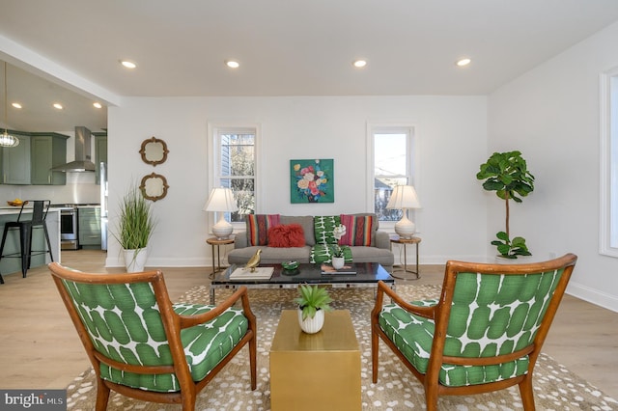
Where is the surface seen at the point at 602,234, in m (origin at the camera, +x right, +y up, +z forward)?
(2.90, -0.29, 2.73)

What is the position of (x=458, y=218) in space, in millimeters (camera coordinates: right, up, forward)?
(2369, -207, 4395)

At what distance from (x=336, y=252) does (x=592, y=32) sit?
3355 millimetres

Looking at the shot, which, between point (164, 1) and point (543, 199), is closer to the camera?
point (164, 1)

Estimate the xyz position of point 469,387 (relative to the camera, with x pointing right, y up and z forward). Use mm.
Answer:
(665, -753, 1145)

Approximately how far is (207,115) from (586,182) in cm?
489

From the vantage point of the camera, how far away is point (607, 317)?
8.14 feet

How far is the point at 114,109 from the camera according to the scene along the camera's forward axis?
170 inches

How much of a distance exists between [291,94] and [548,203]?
3681 millimetres

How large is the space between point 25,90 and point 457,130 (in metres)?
7.43

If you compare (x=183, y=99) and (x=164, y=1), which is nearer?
(x=164, y=1)

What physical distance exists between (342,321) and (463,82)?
3.87m

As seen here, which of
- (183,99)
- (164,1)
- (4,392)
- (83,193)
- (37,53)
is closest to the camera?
(4,392)

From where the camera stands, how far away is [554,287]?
111 cm

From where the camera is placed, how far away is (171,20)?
2.47 metres

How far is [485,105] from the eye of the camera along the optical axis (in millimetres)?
4363

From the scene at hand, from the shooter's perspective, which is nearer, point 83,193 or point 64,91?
point 64,91

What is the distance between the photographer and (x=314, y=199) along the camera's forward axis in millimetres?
4336

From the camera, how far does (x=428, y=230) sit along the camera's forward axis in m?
4.40

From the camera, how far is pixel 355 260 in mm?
3271

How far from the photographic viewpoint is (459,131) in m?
4.38

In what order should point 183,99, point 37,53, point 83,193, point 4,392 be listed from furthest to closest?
point 83,193
point 183,99
point 37,53
point 4,392

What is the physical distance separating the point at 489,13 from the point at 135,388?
140 inches
